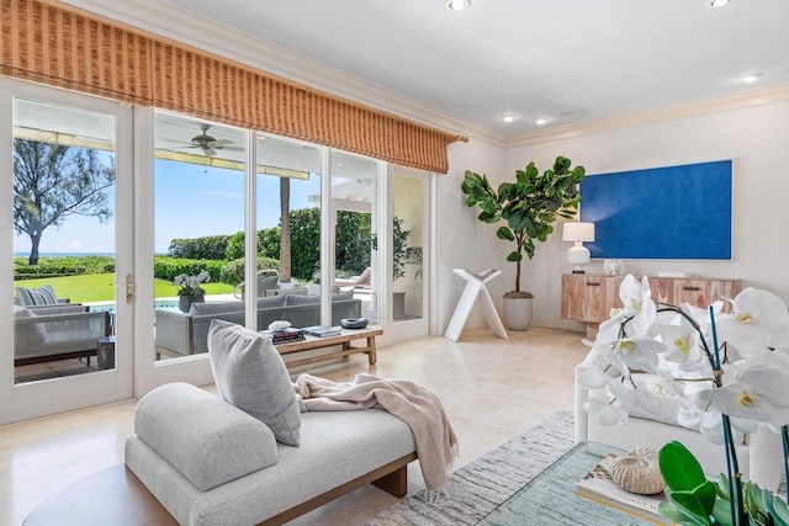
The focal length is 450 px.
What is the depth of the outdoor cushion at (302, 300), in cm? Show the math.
Opposite edges: (285, 300), (320, 299)
Physical size ≈ 35.5 cm
Size in the image = sqrt((320 - 285)^2 + (300 - 299)^2) = 35 px
Distance = focal length * physical size / size in the image = 450 * 35.5 / 35 = 456.4 cm
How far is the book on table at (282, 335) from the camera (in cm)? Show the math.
Opposite edges: (263, 335), (303, 330)
Physical size ≈ 34.5 cm
Size in the image = sqrt((303 - 263)^2 + (335 - 330)^2) = 40 px
Distance = focal length * physical size / size in the image = 450 * 34.5 / 40 = 388.1 cm
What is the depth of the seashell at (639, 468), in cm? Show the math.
Opposite edges: (607, 471), (660, 471)
Physical size ≈ 16.3 cm
Size in the image = 660 - 607 = 53 px
Distance = focal length * physical size / size in the image = 450 * 16.3 / 53 = 138.4 cm
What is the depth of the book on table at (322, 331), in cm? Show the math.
Opposite edges: (302, 330), (341, 330)
Physical size ≈ 37.9 cm
Size in the image = 341 - 302 = 39 px
Distance = focal length * physical size / size in the image = 450 * 37.9 / 39 = 437.3 cm
